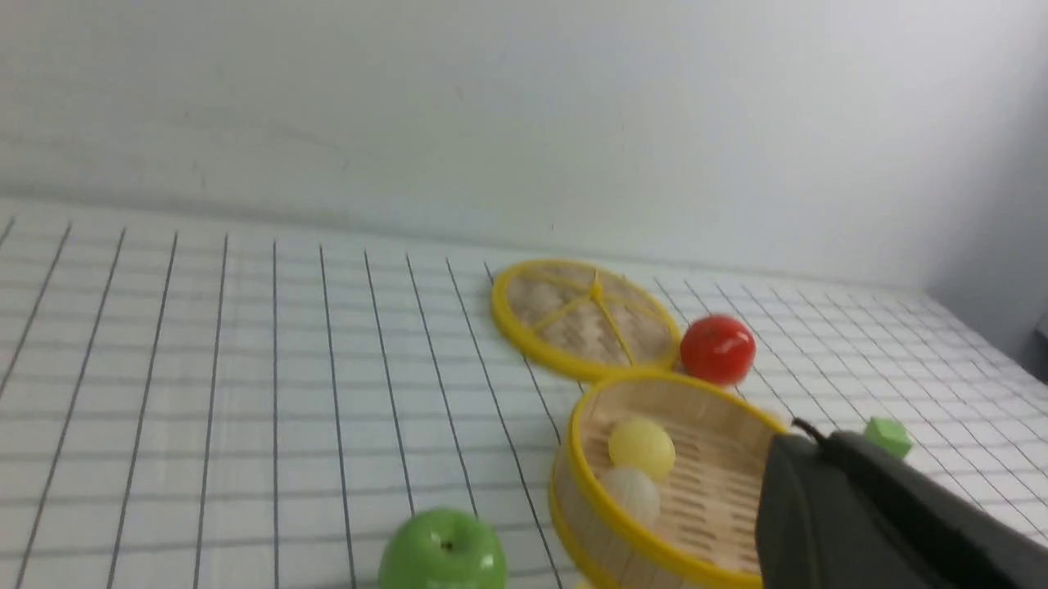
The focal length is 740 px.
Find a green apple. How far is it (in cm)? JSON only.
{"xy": [442, 555], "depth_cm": 44.5}
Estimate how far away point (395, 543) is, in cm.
45.3
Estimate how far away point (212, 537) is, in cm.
49.6
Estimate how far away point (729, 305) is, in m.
0.994
